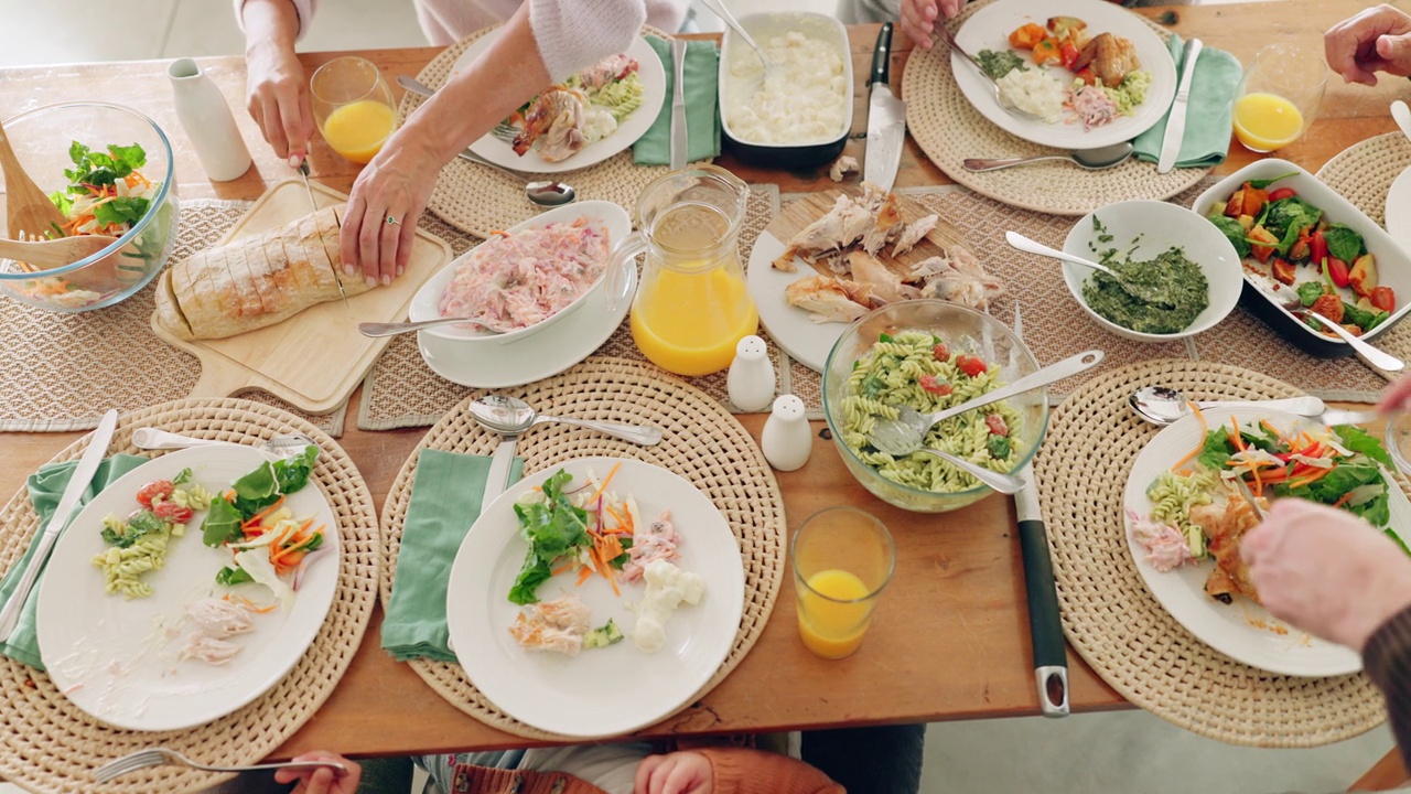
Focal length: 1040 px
narrower than 170 mm, the white dinner plate at (154, 624)?
no
Kindly provide the distance between the silver spoon at (922, 424) and the silver fork at (181, 759). A rough figure will do.
667 mm
The length of the silver fork at (181, 759) is what? A rough figure will do.
189 mm
longest dimension the silver spoon at (922, 424)
A rough figure will do.
223 mm
